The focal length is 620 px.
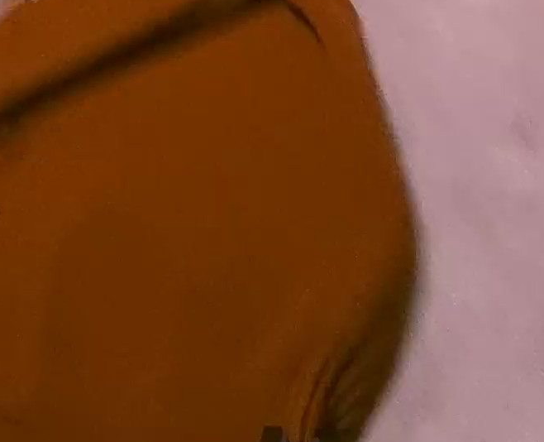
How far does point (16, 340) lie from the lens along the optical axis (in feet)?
0.835

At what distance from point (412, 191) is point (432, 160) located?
0.013 metres

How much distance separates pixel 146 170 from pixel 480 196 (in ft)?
0.488

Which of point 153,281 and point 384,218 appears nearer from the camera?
point 384,218

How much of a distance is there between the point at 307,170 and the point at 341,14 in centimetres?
9.1

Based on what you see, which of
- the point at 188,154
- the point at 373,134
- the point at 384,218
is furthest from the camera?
the point at 188,154

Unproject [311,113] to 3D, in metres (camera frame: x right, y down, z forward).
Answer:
(0.015, -0.043, 0.245)

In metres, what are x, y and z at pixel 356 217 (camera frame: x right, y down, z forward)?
(0.028, -0.001, 0.204)

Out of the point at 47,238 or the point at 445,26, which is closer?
the point at 445,26

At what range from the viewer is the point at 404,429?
0.164 m

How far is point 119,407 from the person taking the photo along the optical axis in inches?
8.14

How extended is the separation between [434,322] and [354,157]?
7.2 centimetres

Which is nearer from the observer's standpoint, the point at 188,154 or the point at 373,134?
the point at 373,134

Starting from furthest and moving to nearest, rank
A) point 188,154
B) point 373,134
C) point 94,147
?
point 94,147 → point 188,154 → point 373,134

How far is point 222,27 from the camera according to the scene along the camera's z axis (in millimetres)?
322

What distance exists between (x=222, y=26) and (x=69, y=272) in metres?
0.156

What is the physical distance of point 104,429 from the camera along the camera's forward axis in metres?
0.202

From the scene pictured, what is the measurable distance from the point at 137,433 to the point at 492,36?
0.648 ft

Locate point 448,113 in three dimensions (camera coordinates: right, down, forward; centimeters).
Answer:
(6.2, -3.9, 21.1)

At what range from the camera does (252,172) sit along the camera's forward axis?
24.1 centimetres

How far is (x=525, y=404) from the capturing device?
0.149m

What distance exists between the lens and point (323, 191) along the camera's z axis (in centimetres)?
21.8

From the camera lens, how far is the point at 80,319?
0.794ft
